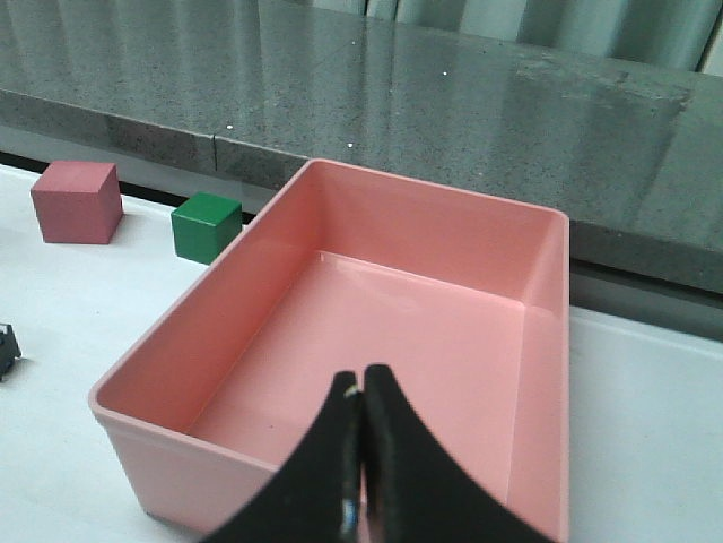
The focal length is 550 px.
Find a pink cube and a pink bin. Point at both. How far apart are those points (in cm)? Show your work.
Pink cube: at (76, 195), depth ≈ 51.9 cm
Pink bin: at (363, 268), depth ≈ 55.2 cm
Difference across the image ≈ 27.4 cm
Depth difference = 55.2 - 51.9 = 3.3 cm
Total distance = √(difference across the image² + depth difference²) = √(27.4² + 3.3²) = 27.6 cm
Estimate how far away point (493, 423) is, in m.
0.413
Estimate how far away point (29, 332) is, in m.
0.452
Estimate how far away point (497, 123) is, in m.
0.670
